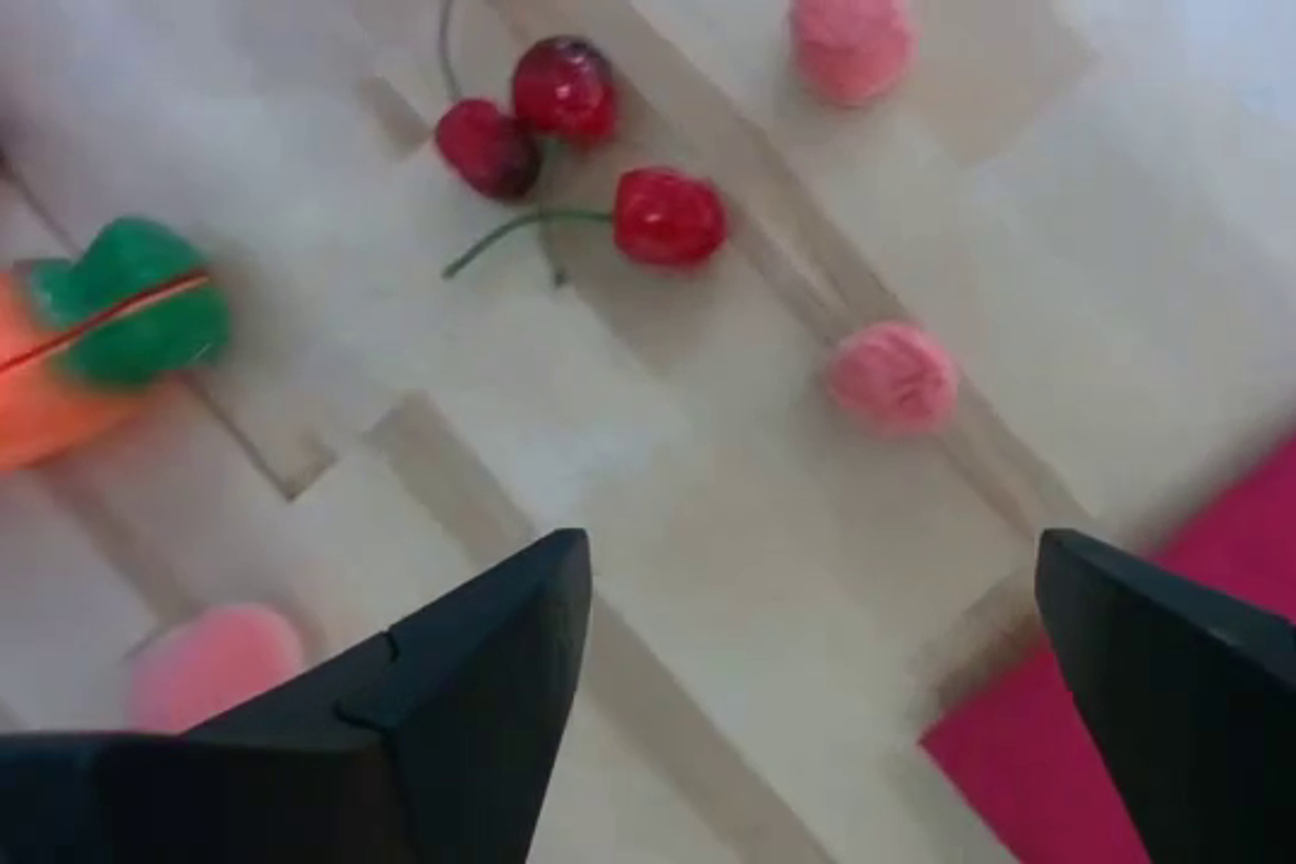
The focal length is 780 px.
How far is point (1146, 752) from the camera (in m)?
0.084
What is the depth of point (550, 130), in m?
0.177
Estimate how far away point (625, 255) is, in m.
0.174
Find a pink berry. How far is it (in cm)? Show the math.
Position in the image: (894, 380)
Edges: (851, 337), (942, 429)
Size in pixels = sqrt((942 - 851)**2 + (429 - 337)**2) = 129 px
True size ~ 2.9 cm
Depth = focal length * true size / size in pixels = 780 * 2.9 / 129 = 17.5 cm
